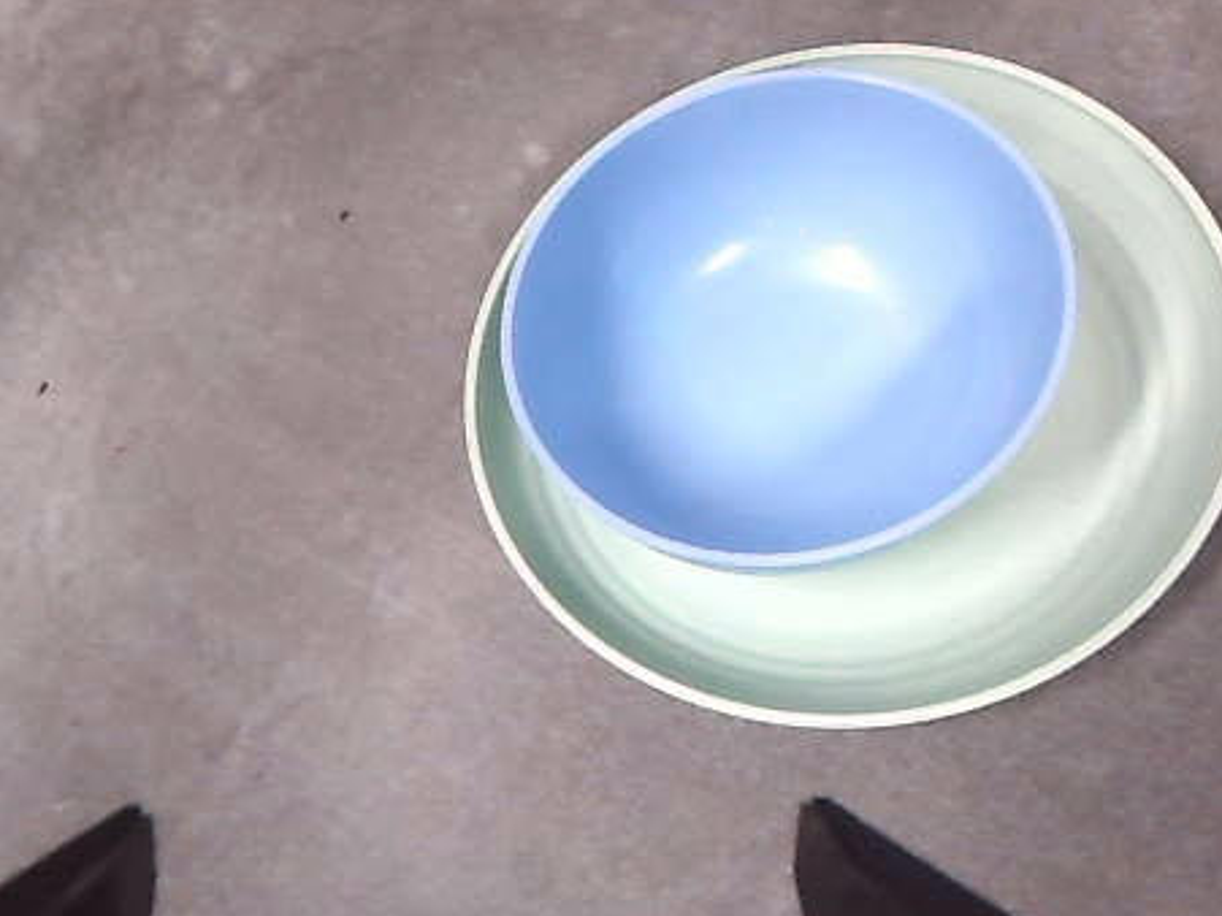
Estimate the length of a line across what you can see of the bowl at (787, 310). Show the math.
True span ~ 13.9 cm
Opposite edges: (502, 319), (1071, 319)
Apparent span = 1071 - 502 = 569 px
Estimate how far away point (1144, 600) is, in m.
0.289
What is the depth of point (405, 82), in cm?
43.1
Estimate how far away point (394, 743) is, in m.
0.352
